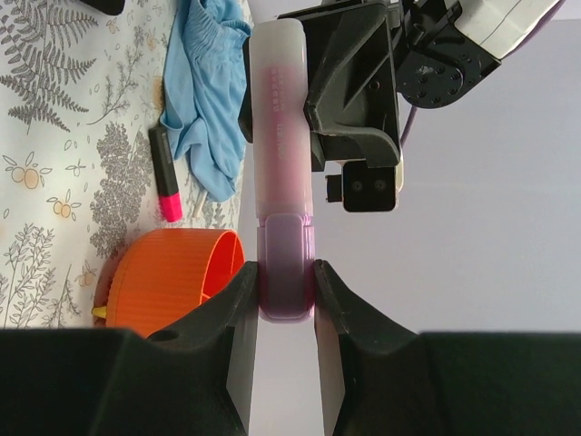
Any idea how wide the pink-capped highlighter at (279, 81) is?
Approx. 0.023 metres.
